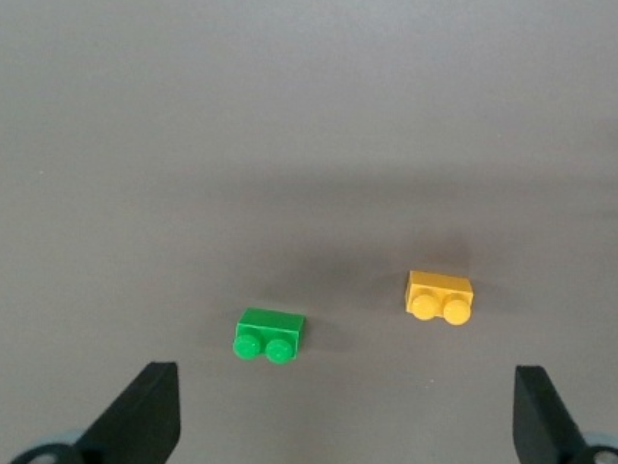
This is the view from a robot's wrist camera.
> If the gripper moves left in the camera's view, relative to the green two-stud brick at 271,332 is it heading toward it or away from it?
Toward it
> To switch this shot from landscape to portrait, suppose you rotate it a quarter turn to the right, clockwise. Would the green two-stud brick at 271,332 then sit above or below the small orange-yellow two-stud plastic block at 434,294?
Above
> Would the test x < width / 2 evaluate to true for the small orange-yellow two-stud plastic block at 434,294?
No
